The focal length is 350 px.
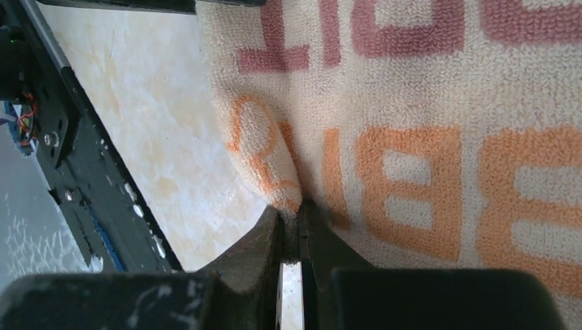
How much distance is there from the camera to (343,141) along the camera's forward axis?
124 millimetres

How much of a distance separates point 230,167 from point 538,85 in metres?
0.140

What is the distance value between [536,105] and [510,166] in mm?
17

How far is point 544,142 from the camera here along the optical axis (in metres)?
0.086

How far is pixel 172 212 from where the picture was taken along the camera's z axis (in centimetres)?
23.0

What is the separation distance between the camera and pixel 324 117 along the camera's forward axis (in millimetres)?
129

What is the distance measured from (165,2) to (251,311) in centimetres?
13.6

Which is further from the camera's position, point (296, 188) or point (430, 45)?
point (296, 188)

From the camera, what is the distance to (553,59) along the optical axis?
0.083 meters

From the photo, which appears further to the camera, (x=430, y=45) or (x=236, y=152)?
(x=236, y=152)

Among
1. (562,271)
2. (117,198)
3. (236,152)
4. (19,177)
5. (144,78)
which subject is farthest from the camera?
(19,177)

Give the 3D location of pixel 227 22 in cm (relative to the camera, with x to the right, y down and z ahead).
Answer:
(-2.4, -5.4, 13.2)

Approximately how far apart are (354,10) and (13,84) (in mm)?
329

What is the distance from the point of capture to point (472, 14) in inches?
3.62

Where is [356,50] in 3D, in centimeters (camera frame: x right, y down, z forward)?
(2.2, -3.8, 11.5)

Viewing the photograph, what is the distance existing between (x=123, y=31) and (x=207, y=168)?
114 mm

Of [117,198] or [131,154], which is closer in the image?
[131,154]

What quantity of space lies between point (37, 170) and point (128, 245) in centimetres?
17.1

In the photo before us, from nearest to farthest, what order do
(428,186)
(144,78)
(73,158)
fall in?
(428,186)
(144,78)
(73,158)

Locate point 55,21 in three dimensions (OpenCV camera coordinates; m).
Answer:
(-0.197, -0.120, 0.297)

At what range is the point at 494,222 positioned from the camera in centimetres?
9.6

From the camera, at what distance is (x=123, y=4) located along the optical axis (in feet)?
0.451

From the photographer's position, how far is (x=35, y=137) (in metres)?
0.339
